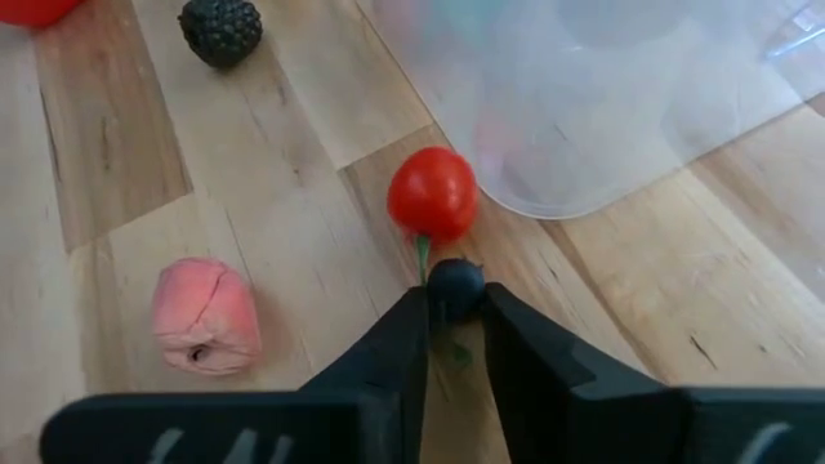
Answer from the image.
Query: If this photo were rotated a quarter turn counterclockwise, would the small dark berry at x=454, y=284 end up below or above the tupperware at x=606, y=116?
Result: below
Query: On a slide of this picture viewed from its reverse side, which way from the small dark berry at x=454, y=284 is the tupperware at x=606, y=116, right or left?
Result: left
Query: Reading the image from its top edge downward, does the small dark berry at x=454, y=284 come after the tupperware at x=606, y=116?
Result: yes
